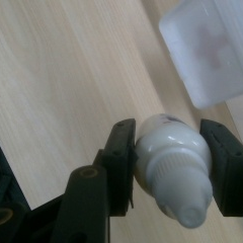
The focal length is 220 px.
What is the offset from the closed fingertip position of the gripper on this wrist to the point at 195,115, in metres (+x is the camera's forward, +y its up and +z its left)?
(0.095, 0.012, -0.049)

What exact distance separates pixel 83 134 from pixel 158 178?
153mm

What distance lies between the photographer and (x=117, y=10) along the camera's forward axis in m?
0.205

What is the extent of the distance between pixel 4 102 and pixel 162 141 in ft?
0.622

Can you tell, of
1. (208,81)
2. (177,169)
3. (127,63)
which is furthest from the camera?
(127,63)

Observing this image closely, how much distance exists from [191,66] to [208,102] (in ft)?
0.089

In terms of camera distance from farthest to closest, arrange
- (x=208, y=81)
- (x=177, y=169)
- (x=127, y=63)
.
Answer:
(x=127, y=63)
(x=208, y=81)
(x=177, y=169)

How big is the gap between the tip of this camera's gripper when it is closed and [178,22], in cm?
8.0

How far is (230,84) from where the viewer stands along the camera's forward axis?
126mm

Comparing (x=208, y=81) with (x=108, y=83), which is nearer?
(x=208, y=81)

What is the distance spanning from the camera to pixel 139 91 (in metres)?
0.209

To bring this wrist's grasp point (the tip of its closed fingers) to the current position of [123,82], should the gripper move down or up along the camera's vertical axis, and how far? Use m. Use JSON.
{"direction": "up", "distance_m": 0.043}

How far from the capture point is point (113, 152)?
0.256 feet

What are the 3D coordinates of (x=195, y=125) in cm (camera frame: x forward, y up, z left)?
(20.6, -0.4, -7.2)

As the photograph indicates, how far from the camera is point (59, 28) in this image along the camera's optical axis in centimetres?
21.2

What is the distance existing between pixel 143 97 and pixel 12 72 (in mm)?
125

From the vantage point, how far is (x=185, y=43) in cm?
14.4

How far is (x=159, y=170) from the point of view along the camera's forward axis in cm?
7.3

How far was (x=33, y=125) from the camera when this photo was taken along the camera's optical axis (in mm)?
221

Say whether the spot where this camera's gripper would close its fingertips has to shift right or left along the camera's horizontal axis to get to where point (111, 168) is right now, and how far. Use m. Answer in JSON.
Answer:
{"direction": "left", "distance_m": 0.025}

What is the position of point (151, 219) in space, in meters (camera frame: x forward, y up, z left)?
(0.218, -0.098, -0.030)

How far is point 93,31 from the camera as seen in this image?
0.684 feet

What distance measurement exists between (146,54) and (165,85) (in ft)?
0.113

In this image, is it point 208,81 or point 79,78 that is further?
point 79,78

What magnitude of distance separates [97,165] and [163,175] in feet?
0.074

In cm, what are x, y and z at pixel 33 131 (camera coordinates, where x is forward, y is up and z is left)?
(22.1, -0.9, 8.3)
